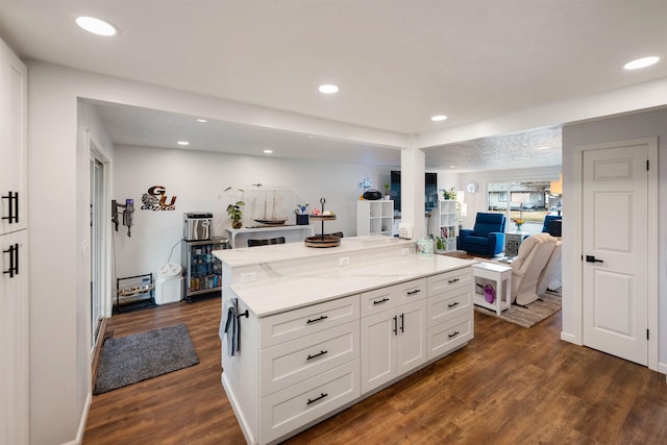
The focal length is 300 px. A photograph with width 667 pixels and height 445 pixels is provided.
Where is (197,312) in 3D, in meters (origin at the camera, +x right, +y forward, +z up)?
(-1.85, 4.02, -1.22)

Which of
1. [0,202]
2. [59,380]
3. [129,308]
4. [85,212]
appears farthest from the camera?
[129,308]

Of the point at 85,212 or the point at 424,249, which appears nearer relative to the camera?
the point at 85,212

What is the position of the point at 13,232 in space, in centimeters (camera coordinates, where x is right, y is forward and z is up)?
(-157, 145, -5)

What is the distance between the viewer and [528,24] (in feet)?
4.49

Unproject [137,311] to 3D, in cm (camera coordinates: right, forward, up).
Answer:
(-268, 404, -121)

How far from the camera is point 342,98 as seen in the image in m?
2.34

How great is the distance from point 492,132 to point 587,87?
81 cm

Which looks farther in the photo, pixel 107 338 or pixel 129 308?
pixel 129 308

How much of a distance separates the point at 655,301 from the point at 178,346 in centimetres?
449

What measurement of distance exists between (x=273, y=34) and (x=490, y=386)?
9.47 ft

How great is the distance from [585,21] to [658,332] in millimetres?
2824

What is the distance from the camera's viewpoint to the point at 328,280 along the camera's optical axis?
7.65 ft

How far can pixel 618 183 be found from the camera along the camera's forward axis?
109 inches

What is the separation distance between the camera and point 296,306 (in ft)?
5.91

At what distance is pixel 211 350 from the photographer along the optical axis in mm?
2982

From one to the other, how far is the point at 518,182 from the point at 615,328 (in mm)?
6284

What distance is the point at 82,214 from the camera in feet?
6.50

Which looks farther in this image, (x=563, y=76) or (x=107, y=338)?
(x=107, y=338)

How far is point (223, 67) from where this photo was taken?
1789 millimetres

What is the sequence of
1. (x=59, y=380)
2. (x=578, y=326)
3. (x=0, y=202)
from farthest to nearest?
(x=578, y=326) > (x=59, y=380) > (x=0, y=202)

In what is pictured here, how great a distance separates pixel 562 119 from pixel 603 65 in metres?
0.71

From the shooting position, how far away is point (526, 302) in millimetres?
4281
